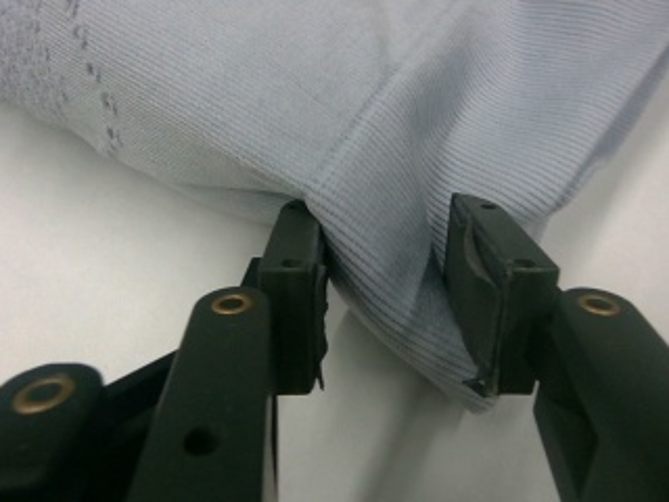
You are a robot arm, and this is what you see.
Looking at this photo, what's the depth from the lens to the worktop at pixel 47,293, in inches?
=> 5.5 inches
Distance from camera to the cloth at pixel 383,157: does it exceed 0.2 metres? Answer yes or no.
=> No
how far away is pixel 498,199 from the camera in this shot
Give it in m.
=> 0.105 metres
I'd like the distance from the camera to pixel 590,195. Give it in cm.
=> 11.9 centimetres
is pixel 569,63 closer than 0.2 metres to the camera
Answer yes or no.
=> Yes
